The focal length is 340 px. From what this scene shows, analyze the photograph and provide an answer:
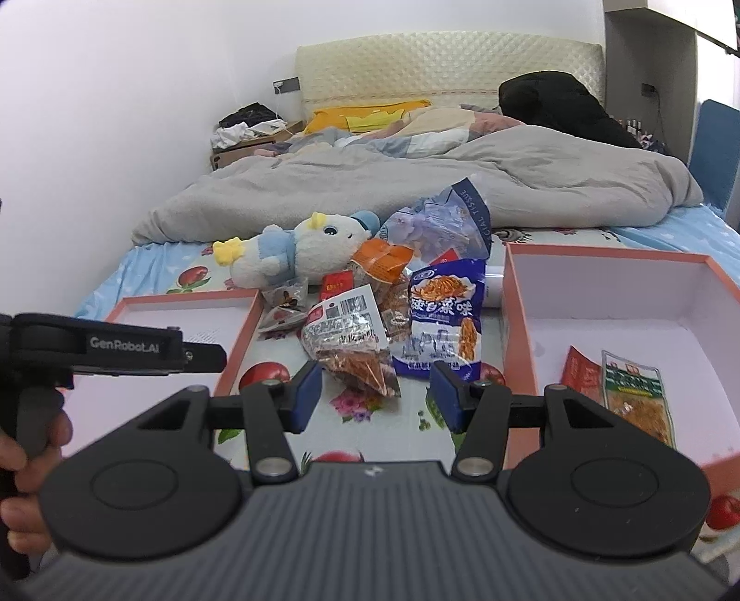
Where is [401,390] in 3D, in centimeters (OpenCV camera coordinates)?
(2.8, 11.9, 37.7)

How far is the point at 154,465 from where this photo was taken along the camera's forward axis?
1.90 inches

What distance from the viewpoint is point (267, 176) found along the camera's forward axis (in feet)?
2.562

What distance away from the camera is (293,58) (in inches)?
68.10

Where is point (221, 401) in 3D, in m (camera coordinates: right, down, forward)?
(-0.044, 0.033, 0.086)

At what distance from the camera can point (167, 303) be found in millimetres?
534

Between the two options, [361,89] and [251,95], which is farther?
[251,95]

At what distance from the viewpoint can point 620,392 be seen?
303 millimetres

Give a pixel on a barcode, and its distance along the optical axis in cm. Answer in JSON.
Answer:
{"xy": [353, 305], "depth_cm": 45.9}

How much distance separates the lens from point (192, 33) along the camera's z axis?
4.251 ft

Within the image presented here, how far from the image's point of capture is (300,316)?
1.514 ft

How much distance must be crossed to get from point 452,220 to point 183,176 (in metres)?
1.530

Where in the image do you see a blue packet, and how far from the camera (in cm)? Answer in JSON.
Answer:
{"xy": [444, 319], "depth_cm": 42.2}

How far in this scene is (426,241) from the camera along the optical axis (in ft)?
1.749

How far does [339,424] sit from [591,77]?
7.048ft

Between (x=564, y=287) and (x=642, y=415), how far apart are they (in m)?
0.198

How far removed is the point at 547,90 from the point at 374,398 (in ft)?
3.869

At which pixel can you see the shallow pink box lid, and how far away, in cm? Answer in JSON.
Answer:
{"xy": [185, 310], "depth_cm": 53.3}

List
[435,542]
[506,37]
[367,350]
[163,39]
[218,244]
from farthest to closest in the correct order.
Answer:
1. [506,37]
2. [163,39]
3. [218,244]
4. [367,350]
5. [435,542]

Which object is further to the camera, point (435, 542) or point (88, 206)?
point (88, 206)
